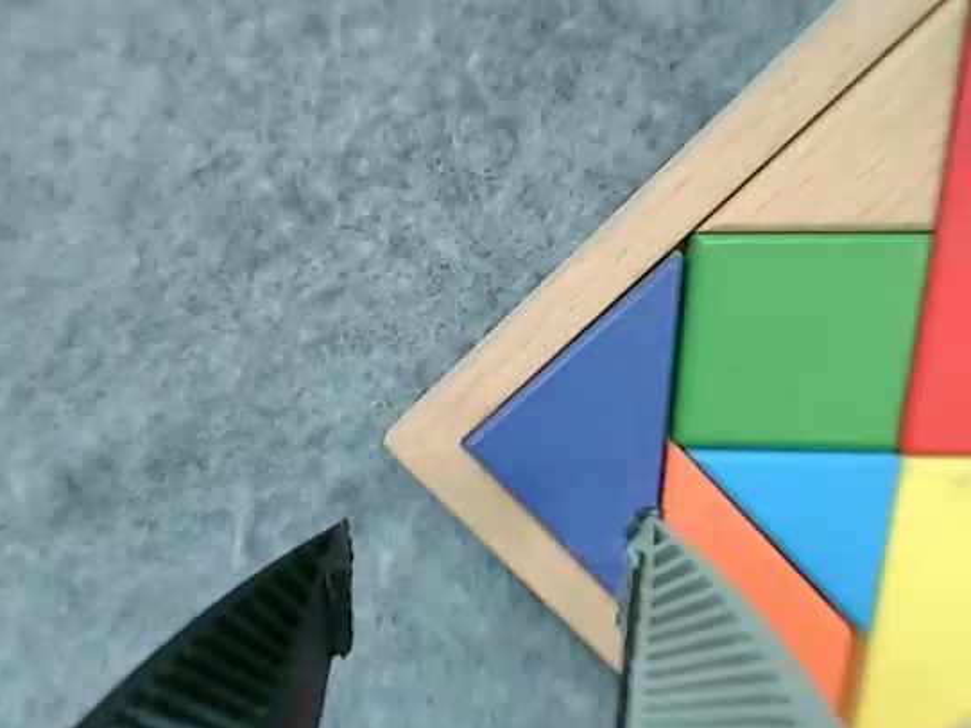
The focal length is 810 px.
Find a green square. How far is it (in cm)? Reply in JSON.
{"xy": [801, 343], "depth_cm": 13.0}
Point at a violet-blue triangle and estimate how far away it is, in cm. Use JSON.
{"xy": [595, 433], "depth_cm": 13.9}
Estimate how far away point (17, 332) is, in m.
0.15
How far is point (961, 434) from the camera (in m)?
0.13
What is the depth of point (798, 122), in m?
0.12
